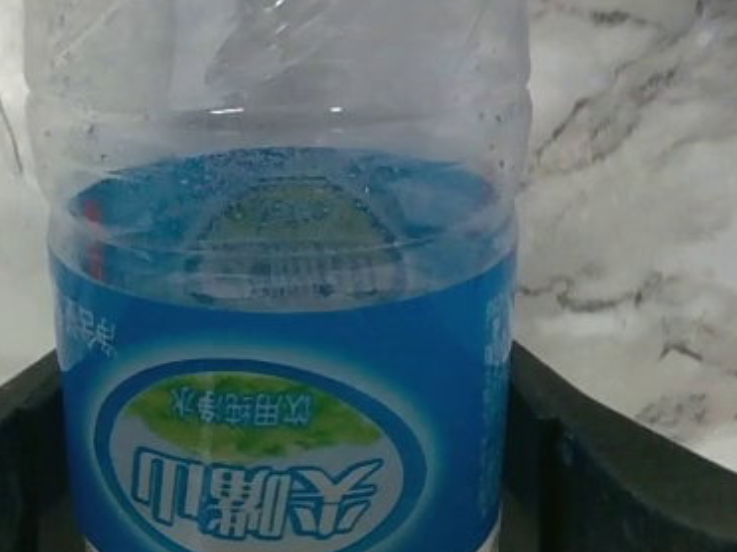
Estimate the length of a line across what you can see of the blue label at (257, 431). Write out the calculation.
True size ≈ 5.2 cm
Opposite edges: (68, 431), (501, 431)
Apparent size = 501 - 68 = 433 px
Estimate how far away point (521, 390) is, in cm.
11.2
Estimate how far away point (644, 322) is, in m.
0.16
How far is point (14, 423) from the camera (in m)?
0.10
